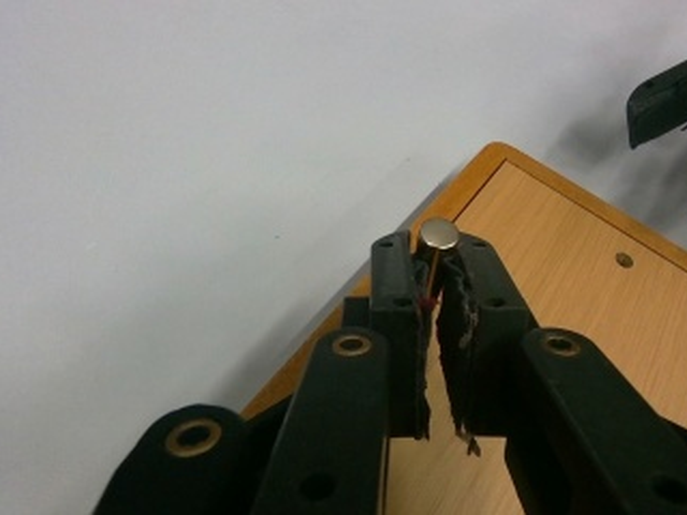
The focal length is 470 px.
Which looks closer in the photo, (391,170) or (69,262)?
(69,262)

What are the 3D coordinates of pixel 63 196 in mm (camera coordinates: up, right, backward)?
(20, -89, -155)

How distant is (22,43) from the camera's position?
0.194 meters

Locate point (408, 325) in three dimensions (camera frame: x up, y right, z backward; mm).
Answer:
(-10, 10, -70)

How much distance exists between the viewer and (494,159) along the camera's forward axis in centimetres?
15.5

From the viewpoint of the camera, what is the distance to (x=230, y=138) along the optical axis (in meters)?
0.177

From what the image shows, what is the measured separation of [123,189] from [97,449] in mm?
82

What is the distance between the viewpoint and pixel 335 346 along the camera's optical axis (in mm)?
67

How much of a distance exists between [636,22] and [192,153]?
0.278 meters

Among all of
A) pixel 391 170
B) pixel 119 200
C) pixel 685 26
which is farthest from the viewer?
pixel 685 26

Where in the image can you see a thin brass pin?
[439, 232]

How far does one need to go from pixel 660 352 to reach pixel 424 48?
0.571ft

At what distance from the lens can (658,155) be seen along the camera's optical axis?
20.2 cm

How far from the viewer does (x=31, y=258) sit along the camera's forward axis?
0.142m

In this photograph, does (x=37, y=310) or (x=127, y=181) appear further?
(x=127, y=181)

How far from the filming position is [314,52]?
0.700 feet

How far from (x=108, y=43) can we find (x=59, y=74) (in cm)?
2.5

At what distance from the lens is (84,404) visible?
0.397 ft
